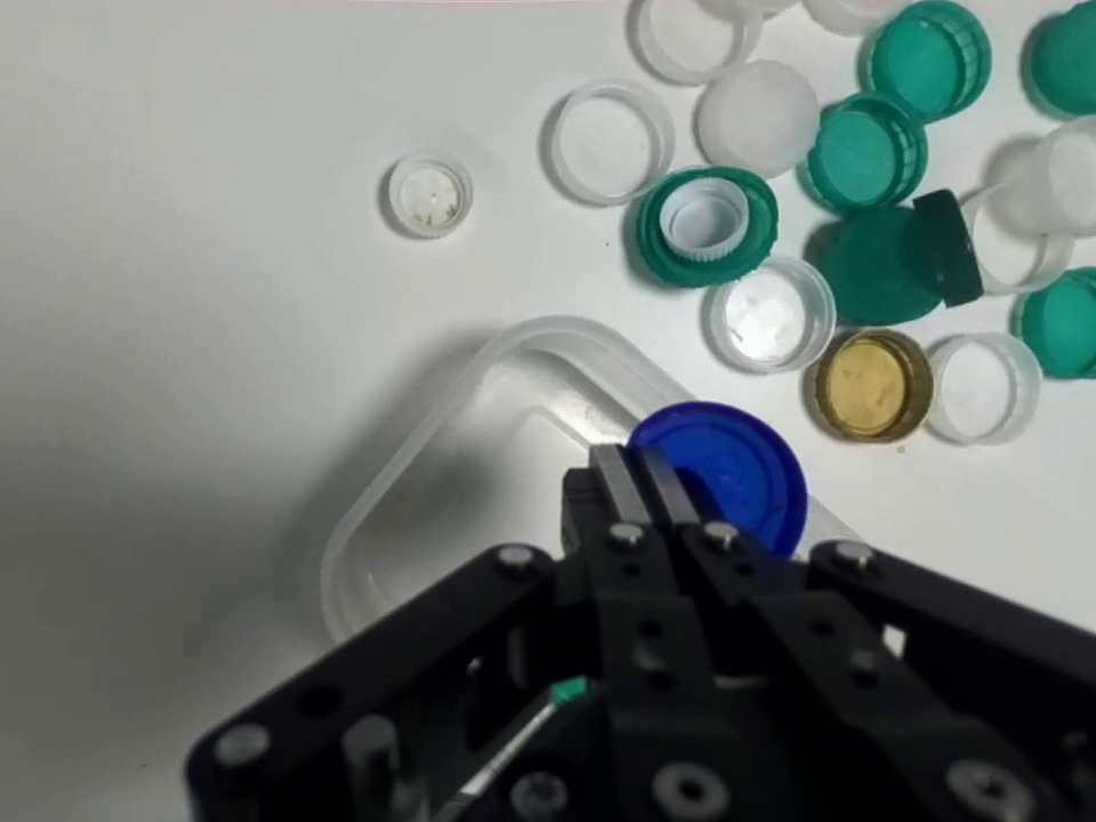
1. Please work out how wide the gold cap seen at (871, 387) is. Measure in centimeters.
About 4.1 centimeters.
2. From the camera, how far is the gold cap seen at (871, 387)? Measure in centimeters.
About 28.9 centimeters.
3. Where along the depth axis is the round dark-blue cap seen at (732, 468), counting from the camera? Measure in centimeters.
About 17.3 centimeters.
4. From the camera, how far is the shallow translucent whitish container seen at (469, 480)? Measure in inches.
About 10.8 inches.
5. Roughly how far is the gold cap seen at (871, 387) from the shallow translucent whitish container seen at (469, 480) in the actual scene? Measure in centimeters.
About 14.2 centimeters.
